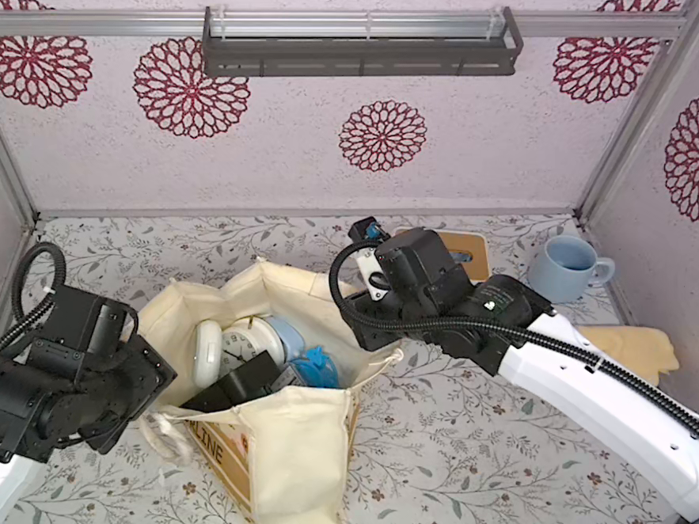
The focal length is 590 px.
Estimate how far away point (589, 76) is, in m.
1.042
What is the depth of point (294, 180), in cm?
122.1
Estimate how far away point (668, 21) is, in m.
0.952
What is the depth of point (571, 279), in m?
1.078
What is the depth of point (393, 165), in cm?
119.9
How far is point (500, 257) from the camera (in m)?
1.162
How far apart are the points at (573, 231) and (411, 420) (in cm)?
57.3
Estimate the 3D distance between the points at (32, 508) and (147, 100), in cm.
69.9
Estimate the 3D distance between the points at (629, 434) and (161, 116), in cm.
91.0
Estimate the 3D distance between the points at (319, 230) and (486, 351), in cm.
69.7
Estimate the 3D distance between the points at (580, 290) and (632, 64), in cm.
40.5
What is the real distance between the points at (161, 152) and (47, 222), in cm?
30.3
